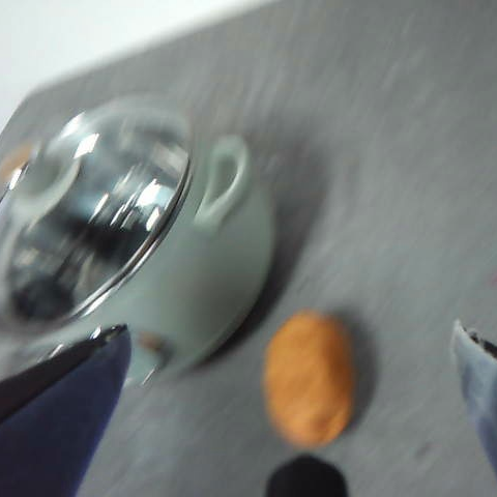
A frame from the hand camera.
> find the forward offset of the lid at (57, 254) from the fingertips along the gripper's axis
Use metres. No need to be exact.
About 0.30 m
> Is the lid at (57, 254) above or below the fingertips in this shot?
Above
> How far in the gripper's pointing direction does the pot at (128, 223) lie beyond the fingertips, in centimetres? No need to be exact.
About 31 cm
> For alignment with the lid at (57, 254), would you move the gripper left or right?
Left
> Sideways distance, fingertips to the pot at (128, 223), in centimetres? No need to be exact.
17 cm left
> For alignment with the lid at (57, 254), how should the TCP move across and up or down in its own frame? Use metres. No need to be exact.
0.23 m left, 0.09 m down
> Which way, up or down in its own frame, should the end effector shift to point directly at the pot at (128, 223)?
Down
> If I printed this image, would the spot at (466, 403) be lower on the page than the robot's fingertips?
Yes
